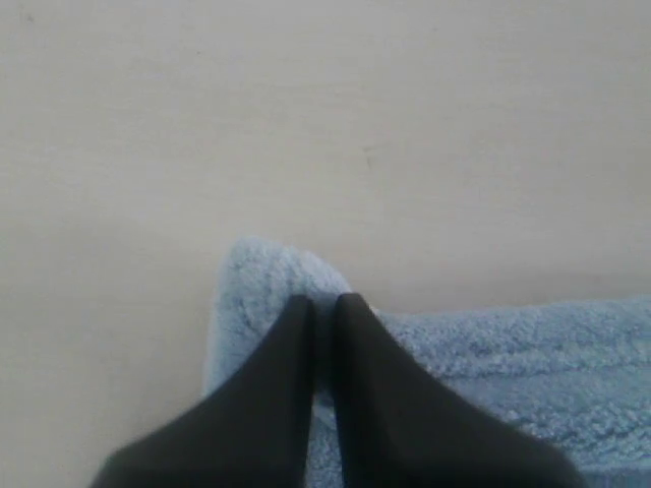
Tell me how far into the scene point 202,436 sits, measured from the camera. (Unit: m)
Approximately 0.060 metres.
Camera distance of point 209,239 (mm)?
Approximately 150 millimetres.
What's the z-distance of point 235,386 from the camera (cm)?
Approximately 7.6 centimetres.
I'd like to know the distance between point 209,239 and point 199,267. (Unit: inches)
Approximately 0.4 inches.
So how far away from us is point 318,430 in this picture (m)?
Approximately 0.127 metres.
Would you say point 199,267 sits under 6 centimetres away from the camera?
No.
